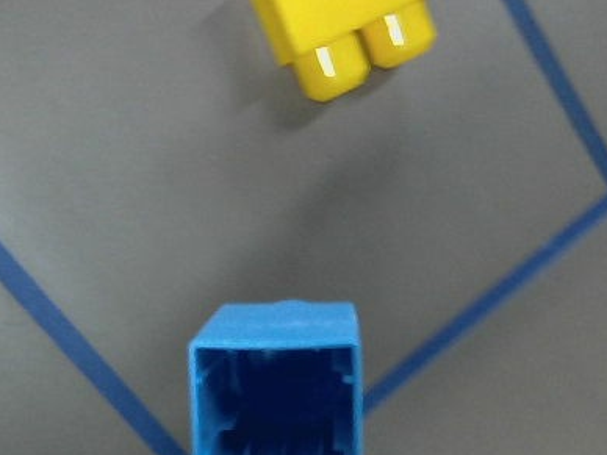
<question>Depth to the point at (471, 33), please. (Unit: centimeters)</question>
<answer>Around 31.4 cm</answer>
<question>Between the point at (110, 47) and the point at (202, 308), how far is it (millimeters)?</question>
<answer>Around 106 mm</answer>
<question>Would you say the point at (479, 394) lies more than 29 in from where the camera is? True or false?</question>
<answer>False</answer>
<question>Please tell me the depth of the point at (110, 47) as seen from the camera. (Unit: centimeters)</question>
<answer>Around 27.6 cm</answer>
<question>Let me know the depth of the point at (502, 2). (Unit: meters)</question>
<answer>Around 0.317 m</answer>
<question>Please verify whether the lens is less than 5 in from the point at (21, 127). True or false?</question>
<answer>False</answer>
